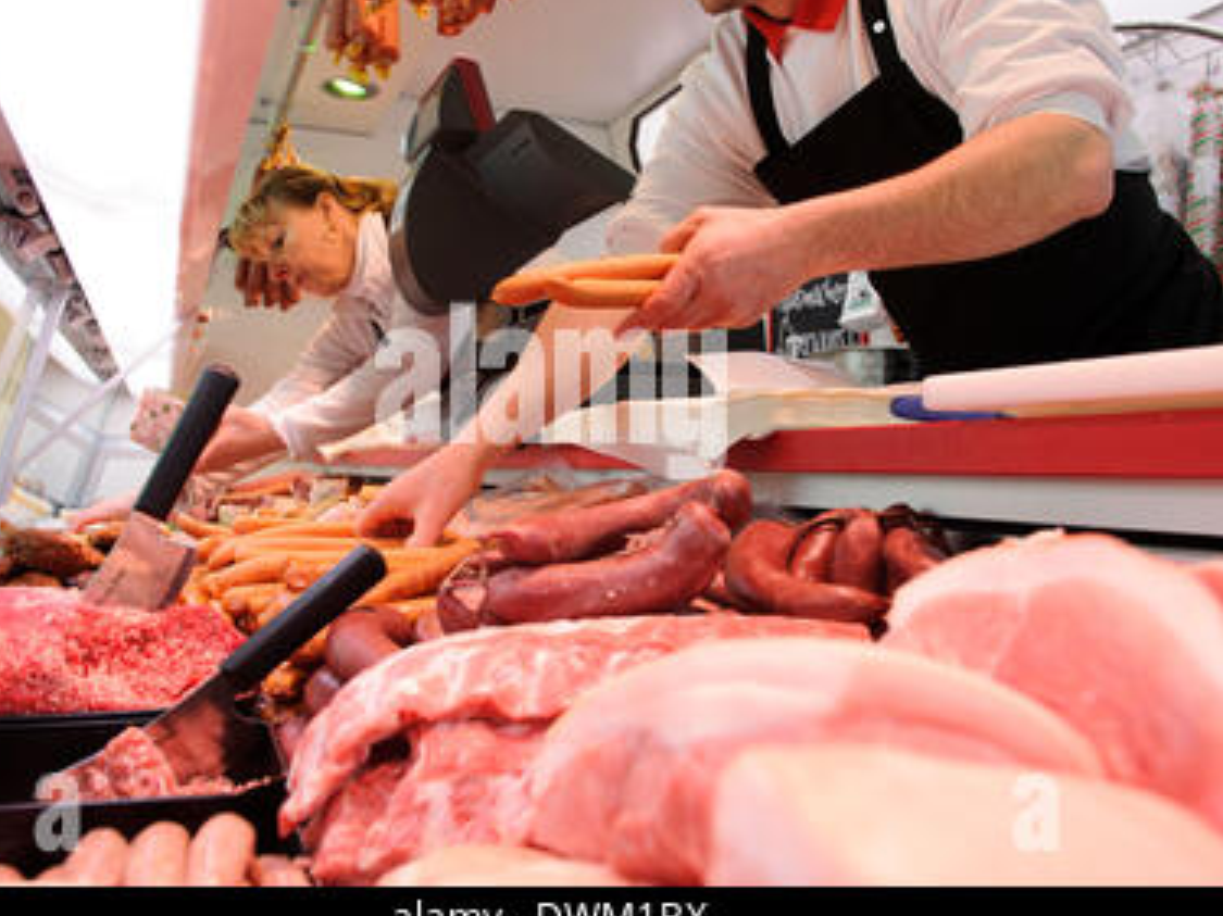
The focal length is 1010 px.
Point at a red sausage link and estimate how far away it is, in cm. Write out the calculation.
Position in the image: (618, 519)
Edge pixels: (497, 549), (748, 490)
Span in the image = √((748 - 497)² + (549 - 490)²) = 258 px
Physical span ≈ 16.7 cm
Distance = focal length × physical span / span in the image = 1010 × 16.7 / 258 = 65.4 cm
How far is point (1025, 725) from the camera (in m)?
0.365
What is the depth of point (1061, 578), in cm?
41.4
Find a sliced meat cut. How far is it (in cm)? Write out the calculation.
Position in the image: (490, 686)
Edge pixels: (295, 744), (856, 627)
Span in the image = √((856 - 295)² + (744 - 627)²) = 573 px
Physical span ≈ 30.1 cm
Distance = focal length × physical span / span in the image = 1010 × 30.1 / 573 = 53.1 cm
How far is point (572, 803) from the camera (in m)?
0.410
